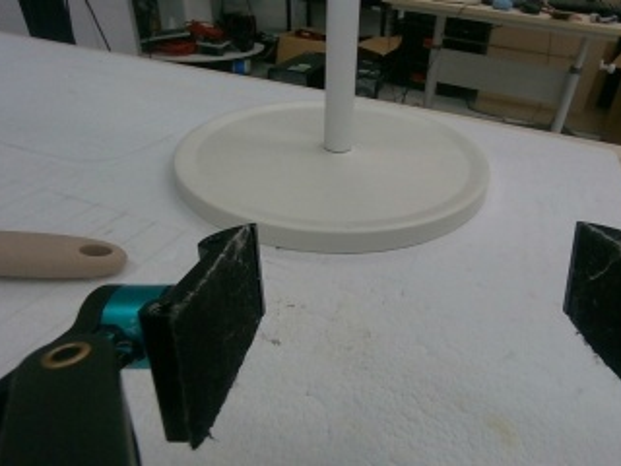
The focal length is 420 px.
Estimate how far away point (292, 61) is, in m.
1.751
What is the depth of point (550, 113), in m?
2.159
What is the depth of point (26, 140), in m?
0.287
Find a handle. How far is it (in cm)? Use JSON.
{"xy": [24, 255], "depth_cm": 17.1}
